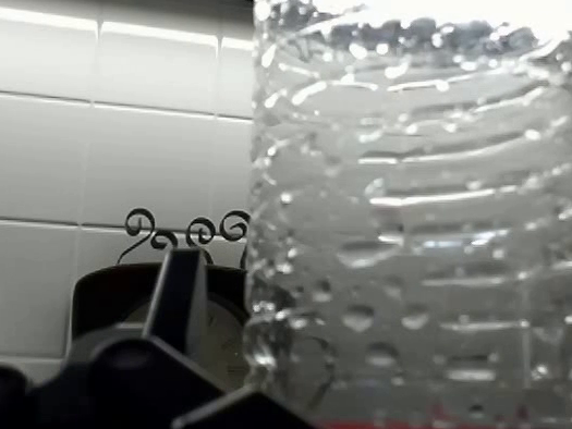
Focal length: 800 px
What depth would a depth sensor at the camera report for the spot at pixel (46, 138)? 711 mm
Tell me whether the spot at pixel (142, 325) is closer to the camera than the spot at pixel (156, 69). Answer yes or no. yes
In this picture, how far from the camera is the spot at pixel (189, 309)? 130 mm
